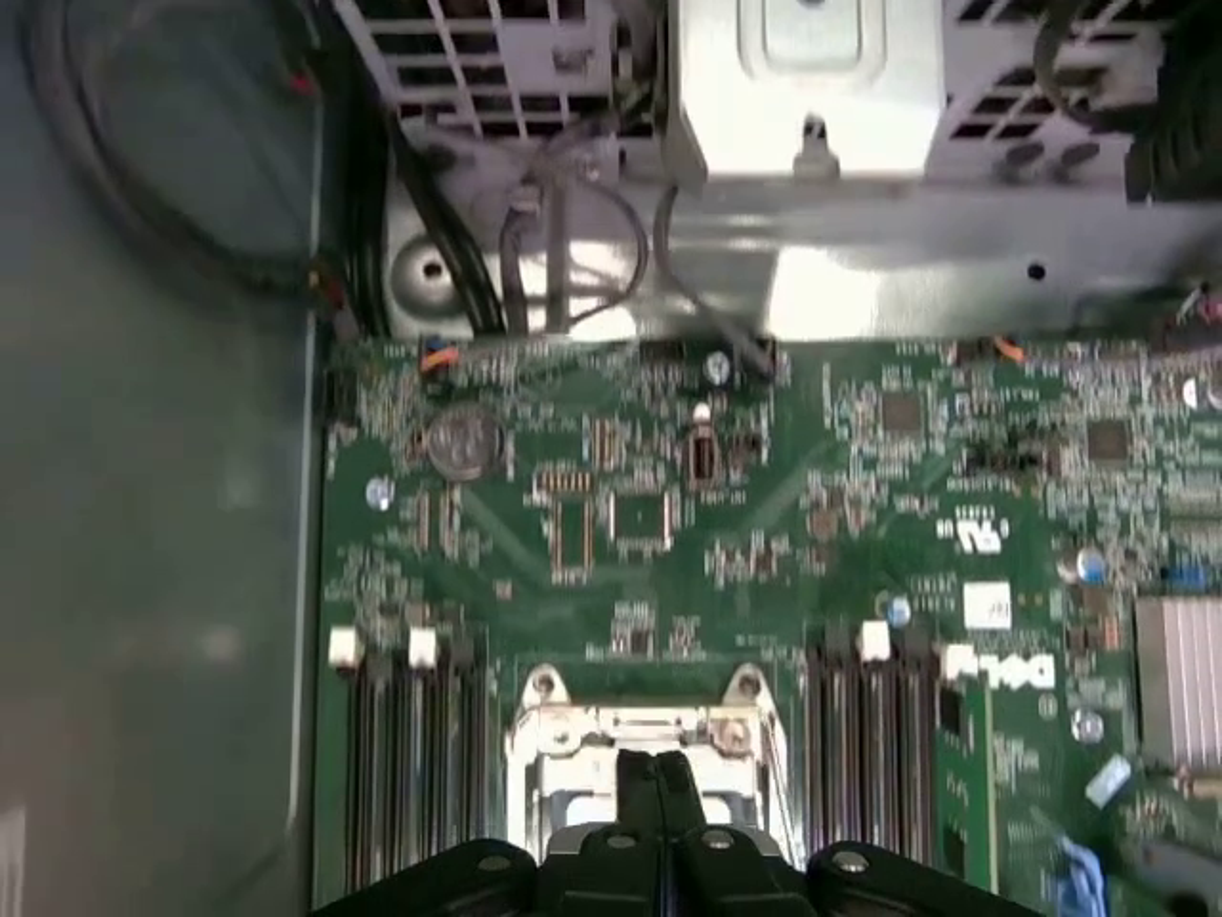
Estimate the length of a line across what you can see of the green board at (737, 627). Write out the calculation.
Real size ≈ 22.5 cm
Edge pixels: (321, 627), (1133, 627)
Size in pixels = 1133 - 321 = 812 px
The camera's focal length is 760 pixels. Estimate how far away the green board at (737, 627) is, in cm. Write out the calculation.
Distance = focal length × real size / size in pixels = 760 × 22.5 / 812 = 21.1 cm
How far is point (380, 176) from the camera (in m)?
0.234
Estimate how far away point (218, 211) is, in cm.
16.0
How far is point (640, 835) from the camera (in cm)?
11.2
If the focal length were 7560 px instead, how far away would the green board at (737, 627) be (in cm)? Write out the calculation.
Distance = focal length × real size / size in pixels = 7560 × 22.5 / 812 = 209.5 cm
